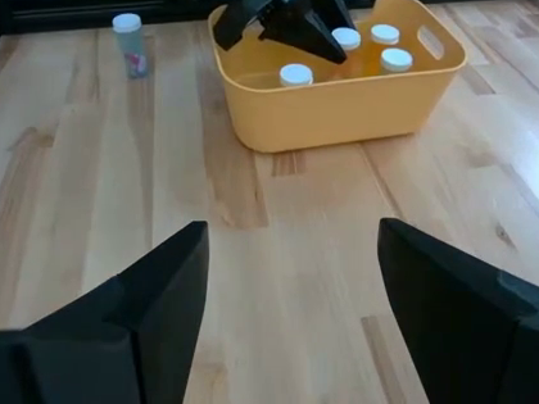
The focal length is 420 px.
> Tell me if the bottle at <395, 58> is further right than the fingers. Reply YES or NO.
YES
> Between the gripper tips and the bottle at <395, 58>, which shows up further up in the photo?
the bottle at <395, 58>
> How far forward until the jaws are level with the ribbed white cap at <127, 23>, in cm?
33.3 centimetres
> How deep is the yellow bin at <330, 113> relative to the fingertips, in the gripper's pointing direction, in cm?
22.7 centimetres
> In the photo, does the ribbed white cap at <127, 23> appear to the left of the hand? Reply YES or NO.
YES
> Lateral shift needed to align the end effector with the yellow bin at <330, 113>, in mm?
right: 41 millimetres
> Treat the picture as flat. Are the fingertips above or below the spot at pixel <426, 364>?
above
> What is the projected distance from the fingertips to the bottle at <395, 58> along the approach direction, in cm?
26.7 centimetres
